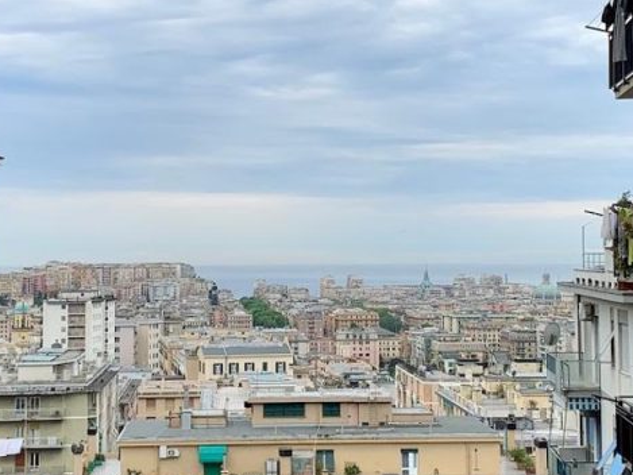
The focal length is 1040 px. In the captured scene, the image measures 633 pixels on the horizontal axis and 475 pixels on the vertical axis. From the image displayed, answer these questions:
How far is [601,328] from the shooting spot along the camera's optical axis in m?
21.8

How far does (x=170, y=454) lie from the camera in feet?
161

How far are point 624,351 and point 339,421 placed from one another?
3816 cm

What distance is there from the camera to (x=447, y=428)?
51688 mm

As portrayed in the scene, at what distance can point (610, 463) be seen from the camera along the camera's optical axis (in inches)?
563

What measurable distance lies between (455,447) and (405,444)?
7.53ft

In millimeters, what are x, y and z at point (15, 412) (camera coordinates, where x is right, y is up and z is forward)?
(-18963, -11002, 65080)

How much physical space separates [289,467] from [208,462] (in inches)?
151

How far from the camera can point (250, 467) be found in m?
49.6

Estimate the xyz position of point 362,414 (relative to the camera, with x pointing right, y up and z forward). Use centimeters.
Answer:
(251, -979, 5759)

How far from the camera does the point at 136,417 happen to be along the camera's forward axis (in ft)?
254

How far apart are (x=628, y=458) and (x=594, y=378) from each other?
11.8 m

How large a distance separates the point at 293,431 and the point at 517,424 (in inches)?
1004

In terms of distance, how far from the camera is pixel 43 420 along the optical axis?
65.4 meters

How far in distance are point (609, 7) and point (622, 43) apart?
0.81m

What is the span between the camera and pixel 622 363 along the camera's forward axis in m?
20.3

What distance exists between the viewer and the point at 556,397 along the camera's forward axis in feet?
92.1

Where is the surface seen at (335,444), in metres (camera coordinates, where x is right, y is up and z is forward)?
(0.87, -9.74, 49.07)
